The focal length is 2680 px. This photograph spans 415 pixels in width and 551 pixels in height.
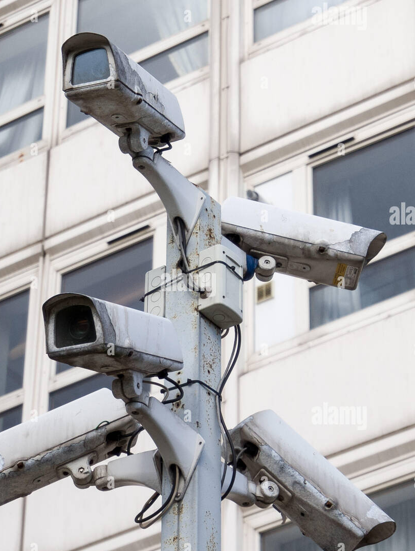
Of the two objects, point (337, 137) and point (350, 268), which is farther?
point (337, 137)

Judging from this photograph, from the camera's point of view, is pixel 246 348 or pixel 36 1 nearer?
pixel 246 348

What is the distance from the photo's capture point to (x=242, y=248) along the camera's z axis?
12.0 m

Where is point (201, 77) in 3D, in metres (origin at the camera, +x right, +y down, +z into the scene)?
(-0.05, -1.86, 25.31)

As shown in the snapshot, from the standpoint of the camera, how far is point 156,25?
27247 mm

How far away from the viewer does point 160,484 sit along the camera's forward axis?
10584mm

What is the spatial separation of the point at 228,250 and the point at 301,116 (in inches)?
474

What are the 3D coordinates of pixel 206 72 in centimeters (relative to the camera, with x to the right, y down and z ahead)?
(0, -191, 2531)

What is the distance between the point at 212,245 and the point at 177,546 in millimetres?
1775

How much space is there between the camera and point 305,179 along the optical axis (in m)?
22.9

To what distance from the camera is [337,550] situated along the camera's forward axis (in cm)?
1126

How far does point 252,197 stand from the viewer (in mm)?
22700

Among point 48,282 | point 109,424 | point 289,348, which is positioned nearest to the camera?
point 109,424

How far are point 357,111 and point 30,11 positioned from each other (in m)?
7.89

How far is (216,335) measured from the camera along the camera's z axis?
11280 mm

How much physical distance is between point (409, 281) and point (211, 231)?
9.13 meters

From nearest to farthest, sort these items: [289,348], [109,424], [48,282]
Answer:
[109,424], [289,348], [48,282]

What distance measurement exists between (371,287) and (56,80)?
26.0 feet

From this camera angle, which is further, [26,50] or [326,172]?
[26,50]

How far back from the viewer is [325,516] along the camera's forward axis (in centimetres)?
1117

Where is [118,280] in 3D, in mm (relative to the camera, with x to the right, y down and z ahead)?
(-822, 48, 24918)

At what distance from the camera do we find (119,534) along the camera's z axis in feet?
71.8

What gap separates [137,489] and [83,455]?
1105cm
